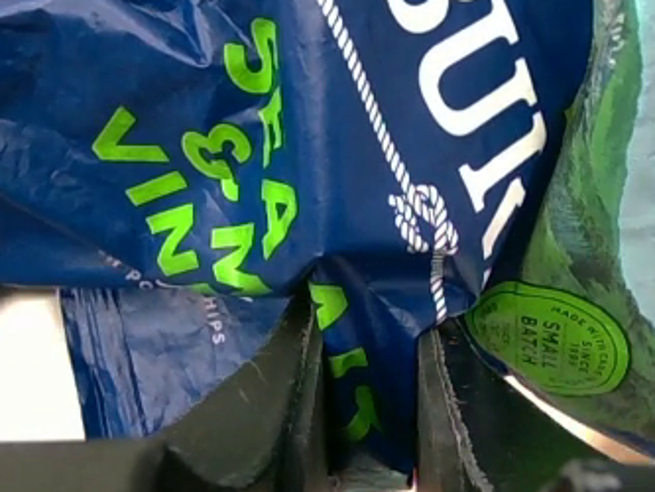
From where the camera sits, does the spot at column 431, row 374 lie nearer than the spot at column 563, row 168?
=> Yep
Can you estimate how far the spot at column 563, row 168 is from the spot at column 431, row 374? No need to be exact.
=> 5 cm
Is distance camera to the spot at column 288, row 152 smaller than 20 cm?
=> Yep
distance camera the spot at column 296, row 327
No need to be exact.
=> 12 cm
Quick sanity check: the spot at column 71, row 16 more than 6 cm out from the camera?
=> Yep
Kindly provide the distance between the spot at column 215, row 280 and the spot at column 296, row 327. No need to be exact.
=> 2 cm
How far away from the viewer does the spot at column 215, row 280 sit? No need to be exact.
=> 13 cm
